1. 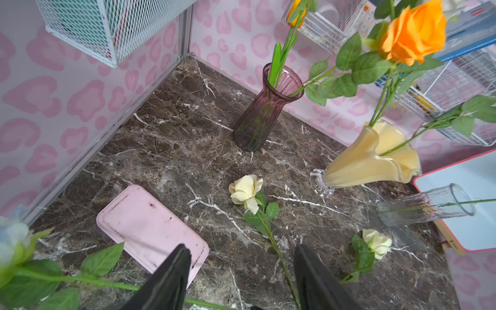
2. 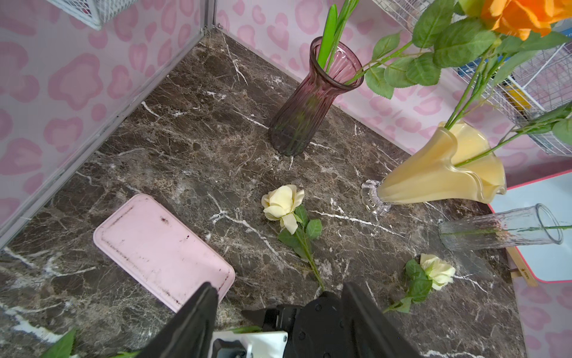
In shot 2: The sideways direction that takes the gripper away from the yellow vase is left.
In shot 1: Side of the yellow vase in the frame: right.
